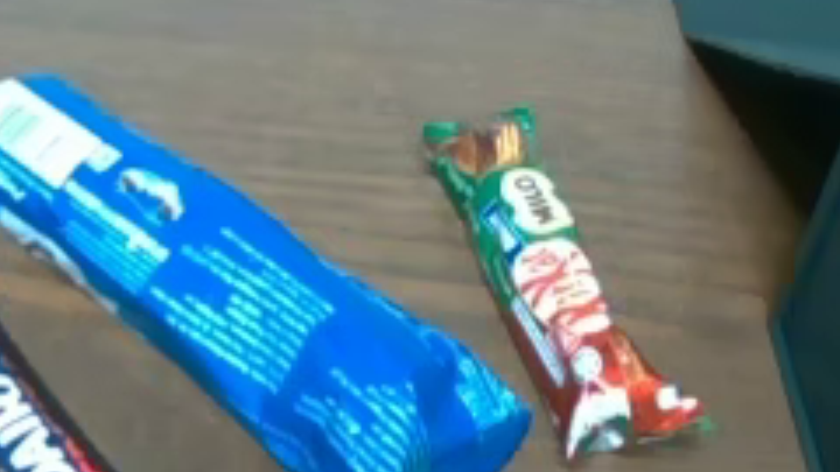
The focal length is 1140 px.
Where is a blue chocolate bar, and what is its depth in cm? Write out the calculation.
Pixel: (376, 407)
Edge pixels: (165, 355), (272, 222)
Span in the image = √((272 - 165)² + (355 - 222)²) = 171 px
Actual span ≈ 4.2 cm
Depth = focal length · actual span / span in the image = 1140 · 4.2 / 171 = 28.0 cm
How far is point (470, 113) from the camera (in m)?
0.399
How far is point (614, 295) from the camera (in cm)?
34.1
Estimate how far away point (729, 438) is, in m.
0.307
